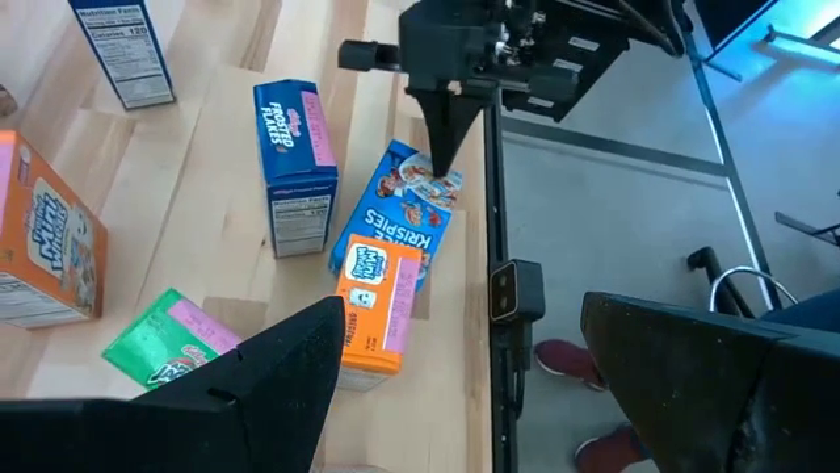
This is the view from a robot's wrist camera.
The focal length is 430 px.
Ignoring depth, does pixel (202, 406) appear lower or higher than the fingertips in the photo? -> In the photo, pixel (202, 406) appears lower than the fingertips.
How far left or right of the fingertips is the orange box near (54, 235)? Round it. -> 22 centimeters left, roughly.
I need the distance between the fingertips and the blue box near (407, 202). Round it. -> Approximately 27 centimeters.
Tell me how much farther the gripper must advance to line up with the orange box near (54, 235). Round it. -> 13 centimeters ahead.
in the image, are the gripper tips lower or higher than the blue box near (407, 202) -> In the image, the gripper tips appear lower than the blue box near (407, 202).
